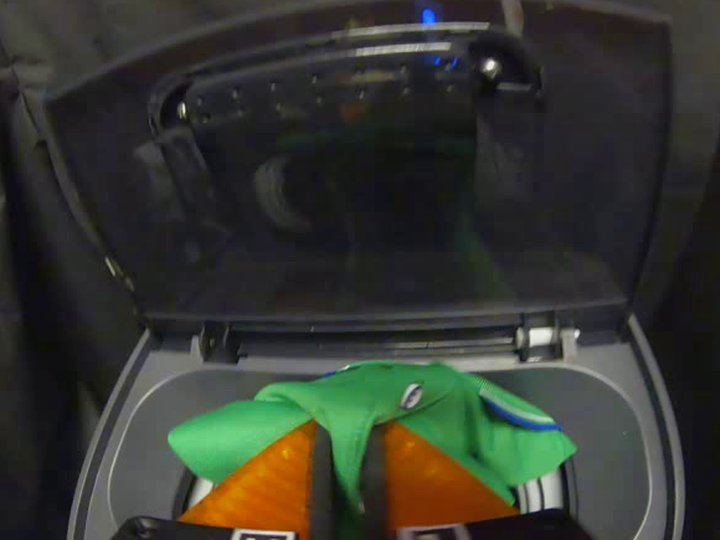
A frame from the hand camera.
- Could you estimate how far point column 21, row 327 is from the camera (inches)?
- 22.4 inches
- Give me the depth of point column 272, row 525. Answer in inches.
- 3.1 inches
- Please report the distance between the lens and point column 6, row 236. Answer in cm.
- 51.4 centimetres
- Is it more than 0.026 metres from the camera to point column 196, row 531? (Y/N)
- Y
